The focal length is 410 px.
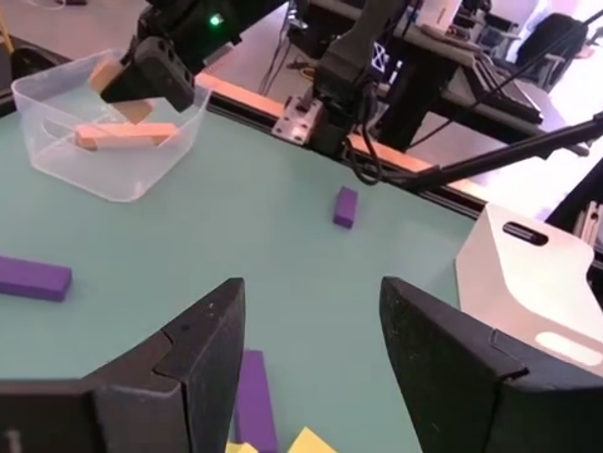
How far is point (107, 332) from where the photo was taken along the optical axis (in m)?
0.29

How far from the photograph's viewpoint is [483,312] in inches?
16.10

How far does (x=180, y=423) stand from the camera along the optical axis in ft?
0.18

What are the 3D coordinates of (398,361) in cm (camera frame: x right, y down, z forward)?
(2.2, 3.1, 9.4)

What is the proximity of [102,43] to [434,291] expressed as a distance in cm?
329.6

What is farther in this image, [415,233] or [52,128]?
[415,233]

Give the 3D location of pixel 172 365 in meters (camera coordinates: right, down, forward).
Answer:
(-0.019, 0.021, 0.060)

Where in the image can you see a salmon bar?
(126, 134)

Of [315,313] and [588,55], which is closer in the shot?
[315,313]

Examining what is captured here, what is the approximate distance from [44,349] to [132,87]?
0.24 meters

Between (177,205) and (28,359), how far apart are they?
8.28 inches

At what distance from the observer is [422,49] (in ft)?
3.25

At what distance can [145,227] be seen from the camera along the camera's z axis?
39.0 cm

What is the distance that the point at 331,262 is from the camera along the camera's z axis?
17.71 inches

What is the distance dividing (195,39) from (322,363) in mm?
302

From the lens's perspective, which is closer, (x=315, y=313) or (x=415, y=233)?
(x=315, y=313)

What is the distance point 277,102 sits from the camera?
73.6 centimetres

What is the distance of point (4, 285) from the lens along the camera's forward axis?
28.2 centimetres
